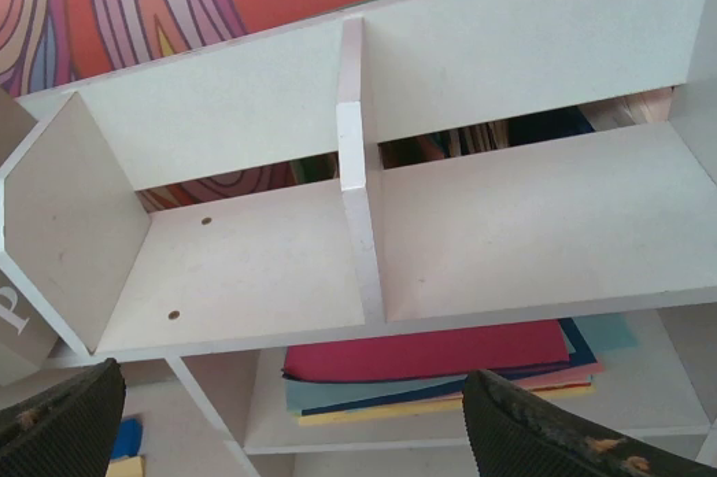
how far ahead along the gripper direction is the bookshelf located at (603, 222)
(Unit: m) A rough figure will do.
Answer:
About 0.15 m, forward only.
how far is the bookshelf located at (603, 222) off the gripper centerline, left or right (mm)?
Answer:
Roughly 170 mm right.
